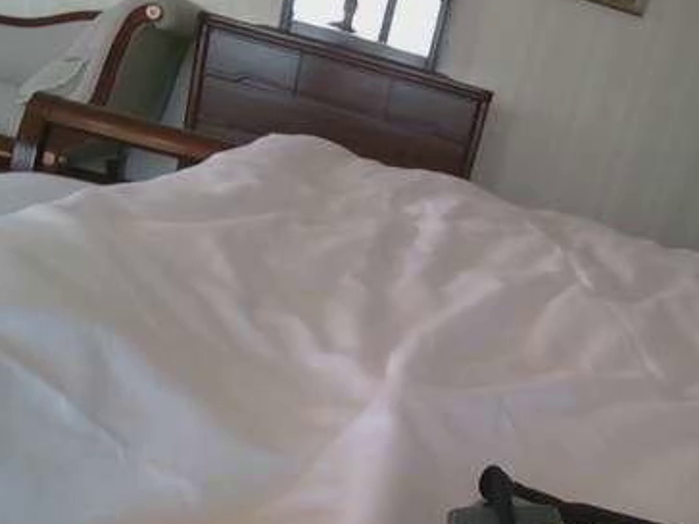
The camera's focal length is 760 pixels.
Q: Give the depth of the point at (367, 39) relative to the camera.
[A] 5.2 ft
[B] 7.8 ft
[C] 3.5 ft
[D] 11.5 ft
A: D
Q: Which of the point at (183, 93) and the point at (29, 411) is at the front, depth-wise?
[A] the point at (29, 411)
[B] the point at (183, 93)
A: A
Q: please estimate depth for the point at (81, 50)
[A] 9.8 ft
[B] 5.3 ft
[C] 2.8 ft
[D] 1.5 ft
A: A
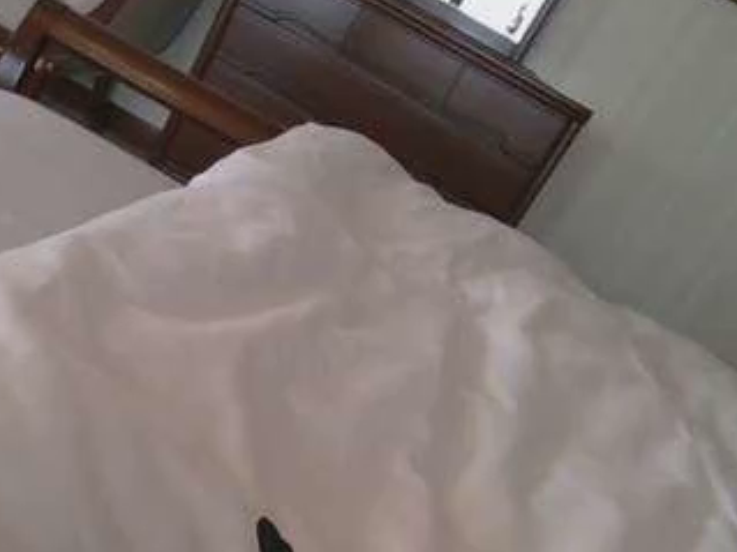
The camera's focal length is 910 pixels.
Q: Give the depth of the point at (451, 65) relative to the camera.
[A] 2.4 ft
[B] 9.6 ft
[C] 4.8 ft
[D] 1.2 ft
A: B
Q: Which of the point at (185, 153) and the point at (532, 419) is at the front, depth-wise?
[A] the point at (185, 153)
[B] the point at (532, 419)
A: B
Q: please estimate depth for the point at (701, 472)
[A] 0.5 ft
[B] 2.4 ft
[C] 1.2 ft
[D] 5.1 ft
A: B
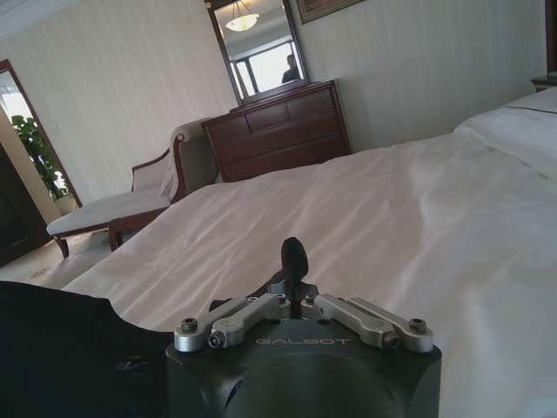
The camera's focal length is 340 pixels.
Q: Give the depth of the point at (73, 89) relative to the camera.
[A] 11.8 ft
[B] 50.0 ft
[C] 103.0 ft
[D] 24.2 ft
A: A
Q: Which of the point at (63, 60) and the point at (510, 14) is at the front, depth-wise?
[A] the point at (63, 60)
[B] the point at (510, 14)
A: B
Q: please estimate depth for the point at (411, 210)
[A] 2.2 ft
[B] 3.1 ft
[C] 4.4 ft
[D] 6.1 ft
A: A
